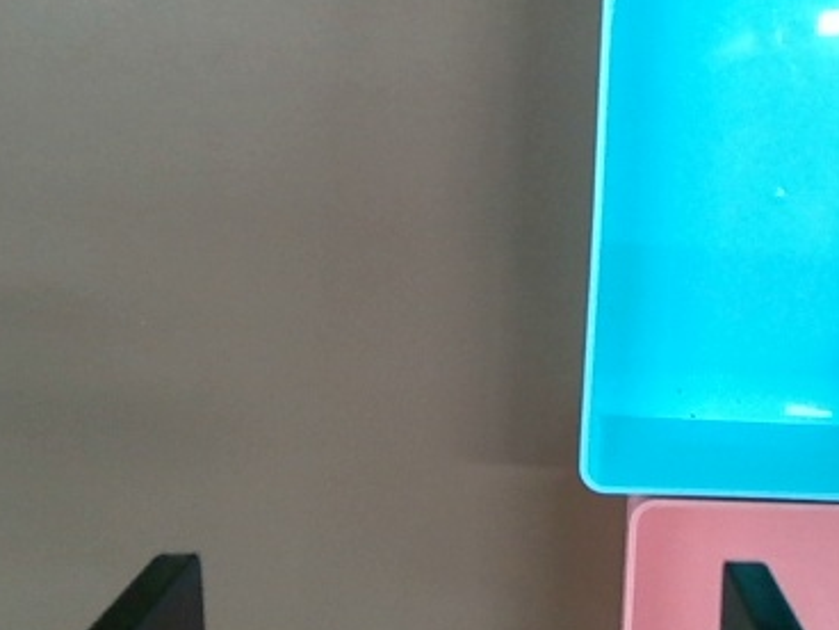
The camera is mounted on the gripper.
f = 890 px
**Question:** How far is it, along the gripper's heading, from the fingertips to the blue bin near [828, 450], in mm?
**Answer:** 371 mm

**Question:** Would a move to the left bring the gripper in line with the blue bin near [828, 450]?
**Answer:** no

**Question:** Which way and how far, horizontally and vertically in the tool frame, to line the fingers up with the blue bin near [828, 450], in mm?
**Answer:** right: 201 mm, then down: 103 mm

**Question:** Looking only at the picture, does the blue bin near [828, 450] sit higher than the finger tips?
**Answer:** yes

